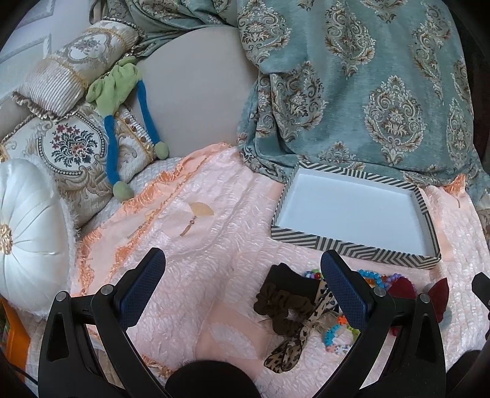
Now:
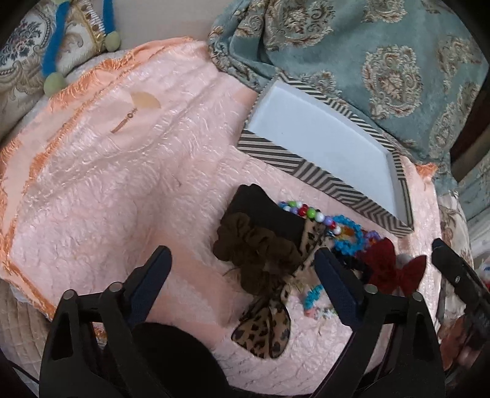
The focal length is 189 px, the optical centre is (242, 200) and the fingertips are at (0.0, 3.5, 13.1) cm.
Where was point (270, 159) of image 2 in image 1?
[296, 241]
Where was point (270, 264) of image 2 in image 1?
[294, 315]
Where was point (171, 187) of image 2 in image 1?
[227, 272]
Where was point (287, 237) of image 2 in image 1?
[305, 295]
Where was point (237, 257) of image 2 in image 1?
[270, 312]
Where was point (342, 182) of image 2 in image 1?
[354, 243]
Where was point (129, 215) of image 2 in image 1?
[199, 290]
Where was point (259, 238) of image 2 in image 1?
[278, 296]
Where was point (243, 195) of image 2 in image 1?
[273, 271]
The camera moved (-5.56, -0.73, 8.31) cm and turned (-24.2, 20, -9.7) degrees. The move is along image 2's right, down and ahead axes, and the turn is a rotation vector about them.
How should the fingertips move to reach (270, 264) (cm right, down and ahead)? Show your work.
In image 1: (294, 315)
Lens distortion: too large to triangulate
Depth ≈ 15.1 cm
Right of the camera ≈ 2.3 cm
Down from the camera ≈ 5.4 cm
Offset = (right, down, depth) − fingertips = (2.3, 5.4, 15.1) − (0.0, 3.5, 13.1) = (2.3, 1.9, 2.0) cm
If I closed now, would that point be between the fingertips? no
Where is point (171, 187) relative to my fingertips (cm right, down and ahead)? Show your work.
In image 1: (227, 272)
Lens distortion: small
Corrected for the turn = (227, 272) rotated by (24.2, -20, 9.7) degrees = (153, 182)
Parallax in x = 153 − 171 = -18 px
Pixels from centre = 153 − 242 = -89 px
Depth = (focal length × move right − pixels from centre × move ahead) / parallax = (189 × (-5.56) − (-89) × 8.31) / (-18) = (-1050.84 − (-739.59)) / (-18) = -311.25 / (-18) = 17.3 cm
Right of the camera ≈ -6.8 cm
Down from the camera ≈ -1.3 cm
Offset = (right, down, depth) − fingertips = (-6.8, -1.3, 17.3) − (0.0, 3.5, 13.1) = (-6.8, -4.8, 4.2) cm
If I closed now, would that point be between the fingertips? no
